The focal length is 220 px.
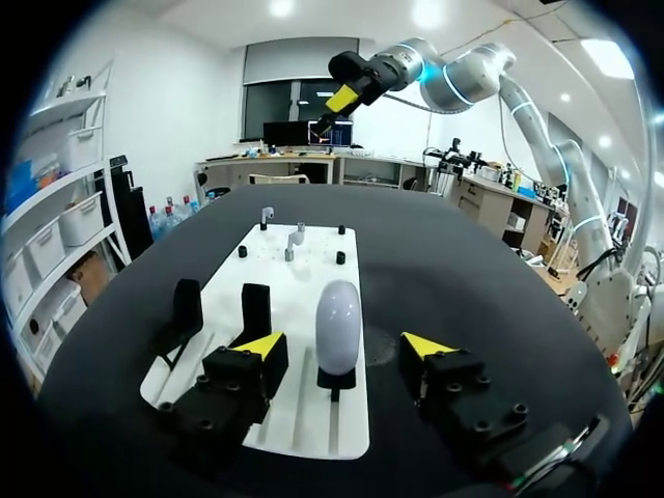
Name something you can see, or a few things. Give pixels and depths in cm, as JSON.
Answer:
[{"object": "earbud case", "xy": [338, 323], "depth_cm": 9.8}]

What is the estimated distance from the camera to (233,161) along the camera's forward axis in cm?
198.4

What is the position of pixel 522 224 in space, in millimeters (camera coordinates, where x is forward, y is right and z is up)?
(1570, 1743, 279)

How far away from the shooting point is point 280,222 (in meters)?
0.361

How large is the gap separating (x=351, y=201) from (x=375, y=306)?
34.3cm

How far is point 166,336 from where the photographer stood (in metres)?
0.104

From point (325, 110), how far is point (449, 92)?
9.161 ft

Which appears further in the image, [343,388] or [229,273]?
[229,273]

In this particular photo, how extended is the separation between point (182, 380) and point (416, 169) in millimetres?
2790

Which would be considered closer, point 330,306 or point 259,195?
point 330,306

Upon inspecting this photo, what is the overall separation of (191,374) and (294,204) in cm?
39.0

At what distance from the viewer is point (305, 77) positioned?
219.6 centimetres

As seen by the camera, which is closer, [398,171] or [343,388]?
[343,388]

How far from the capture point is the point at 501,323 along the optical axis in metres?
0.178

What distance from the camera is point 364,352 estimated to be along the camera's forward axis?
0.510 ft

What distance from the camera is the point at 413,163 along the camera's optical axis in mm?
2250

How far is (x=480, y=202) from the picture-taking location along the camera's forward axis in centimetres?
150.7

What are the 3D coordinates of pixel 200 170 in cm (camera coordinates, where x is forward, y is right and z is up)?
(216.7, -176.0, 103.1)
